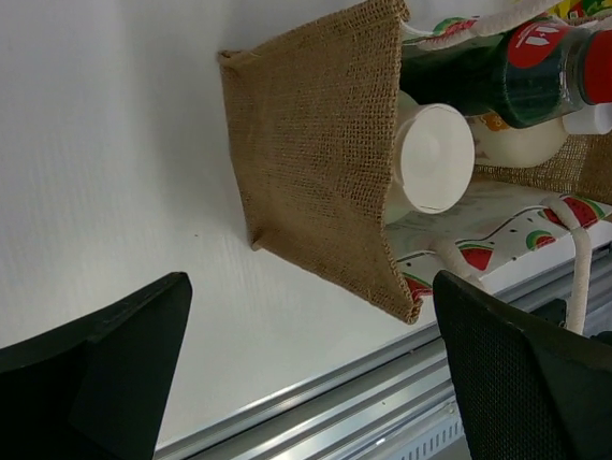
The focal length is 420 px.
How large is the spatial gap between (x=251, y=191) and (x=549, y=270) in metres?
0.450

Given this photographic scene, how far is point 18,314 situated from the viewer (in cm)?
24.3

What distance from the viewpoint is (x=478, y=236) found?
0.250m

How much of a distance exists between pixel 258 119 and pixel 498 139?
0.527ft

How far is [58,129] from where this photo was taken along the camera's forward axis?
23.6cm

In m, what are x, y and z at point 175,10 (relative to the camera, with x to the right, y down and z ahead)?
(-0.081, -0.136, 0.256)

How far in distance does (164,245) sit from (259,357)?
122 millimetres

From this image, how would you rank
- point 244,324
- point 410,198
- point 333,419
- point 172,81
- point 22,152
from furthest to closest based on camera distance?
1. point 333,419
2. point 244,324
3. point 172,81
4. point 22,152
5. point 410,198

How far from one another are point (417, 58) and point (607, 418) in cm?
20.6

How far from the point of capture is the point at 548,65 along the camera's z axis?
0.185 metres

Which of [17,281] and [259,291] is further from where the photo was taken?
[259,291]

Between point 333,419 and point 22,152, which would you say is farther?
point 333,419

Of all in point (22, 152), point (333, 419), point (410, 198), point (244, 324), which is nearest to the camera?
point (410, 198)

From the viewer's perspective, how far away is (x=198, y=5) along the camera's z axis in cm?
26.3

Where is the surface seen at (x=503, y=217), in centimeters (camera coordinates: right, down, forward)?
(12.7, -0.8, 26.9)

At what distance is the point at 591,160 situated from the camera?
0.962 ft

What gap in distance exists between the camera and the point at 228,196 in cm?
29.7

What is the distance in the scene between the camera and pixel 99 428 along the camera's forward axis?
0.297 feet

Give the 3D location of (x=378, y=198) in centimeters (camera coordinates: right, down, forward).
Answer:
(2.9, -1.3, 17.1)

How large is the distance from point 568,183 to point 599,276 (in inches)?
16.61

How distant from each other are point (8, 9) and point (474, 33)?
232 millimetres

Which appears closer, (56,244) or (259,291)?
(56,244)

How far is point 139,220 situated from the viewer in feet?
0.880
